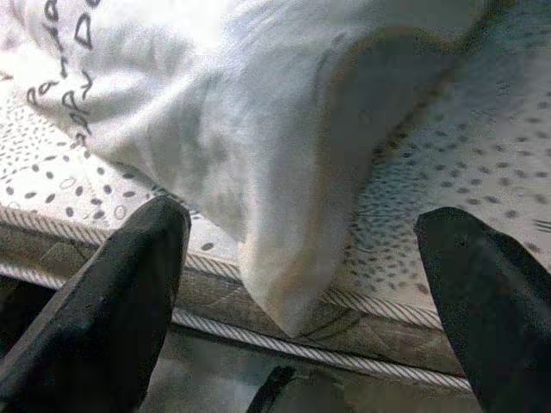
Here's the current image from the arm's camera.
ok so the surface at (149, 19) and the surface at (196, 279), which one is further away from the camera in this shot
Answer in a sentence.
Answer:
Measured from the camera, the farther of the surface at (149, 19) and the surface at (196, 279) is the surface at (196, 279).
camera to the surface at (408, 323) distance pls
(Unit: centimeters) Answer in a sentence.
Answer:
The surface at (408, 323) appears at a camera distance of 20.7 cm.
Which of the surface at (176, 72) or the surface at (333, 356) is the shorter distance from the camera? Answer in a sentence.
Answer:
The nearer to the camera, of the surface at (176, 72) and the surface at (333, 356), is the surface at (176, 72).
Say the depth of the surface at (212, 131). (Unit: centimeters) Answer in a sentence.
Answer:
Looking through the camera, the surface at (212, 131) is about 15.8 cm away.
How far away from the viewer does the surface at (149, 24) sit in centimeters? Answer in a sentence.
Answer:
Along the camera's viewing axis, the surface at (149, 24) is 16.4 cm out.
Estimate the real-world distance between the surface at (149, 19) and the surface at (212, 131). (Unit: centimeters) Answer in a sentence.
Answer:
The vector from the surface at (149, 19) to the surface at (212, 131) has a length of 6.2 cm.
